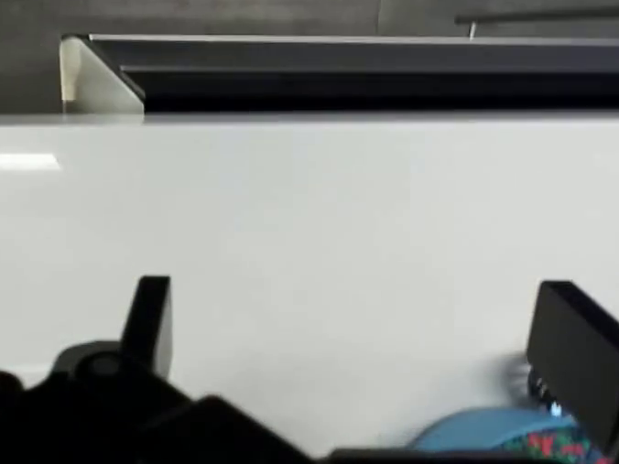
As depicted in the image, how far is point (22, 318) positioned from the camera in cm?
32.6

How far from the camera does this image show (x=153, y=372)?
114 mm

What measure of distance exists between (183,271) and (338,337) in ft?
0.320

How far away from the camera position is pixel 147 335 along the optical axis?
0.125m

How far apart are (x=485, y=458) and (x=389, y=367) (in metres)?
0.302

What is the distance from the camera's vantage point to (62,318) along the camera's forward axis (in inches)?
13.07

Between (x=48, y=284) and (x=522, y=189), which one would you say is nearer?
(x=48, y=284)

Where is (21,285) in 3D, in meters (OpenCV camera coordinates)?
(-0.144, 0.027, 0.321)

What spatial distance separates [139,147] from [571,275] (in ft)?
0.854

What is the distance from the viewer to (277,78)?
42.3cm

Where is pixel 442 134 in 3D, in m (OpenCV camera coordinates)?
(0.068, -0.051, 0.364)

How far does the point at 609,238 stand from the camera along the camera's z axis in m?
0.414

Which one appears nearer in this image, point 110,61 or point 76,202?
point 76,202

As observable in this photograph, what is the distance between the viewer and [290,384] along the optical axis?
38.2cm

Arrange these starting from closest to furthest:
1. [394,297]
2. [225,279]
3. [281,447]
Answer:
1. [281,447]
2. [225,279]
3. [394,297]

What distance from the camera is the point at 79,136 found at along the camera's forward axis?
0.310m

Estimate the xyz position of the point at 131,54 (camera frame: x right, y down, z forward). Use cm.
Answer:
(-11.5, -11.5, 42.4)

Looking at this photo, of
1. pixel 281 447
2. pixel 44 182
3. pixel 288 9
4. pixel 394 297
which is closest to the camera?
pixel 281 447

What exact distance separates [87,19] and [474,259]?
1381 mm

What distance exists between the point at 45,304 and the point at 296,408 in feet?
0.505

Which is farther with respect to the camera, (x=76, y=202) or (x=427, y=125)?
(x=427, y=125)

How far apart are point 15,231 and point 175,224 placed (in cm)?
7.9

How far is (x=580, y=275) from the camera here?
0.416 metres
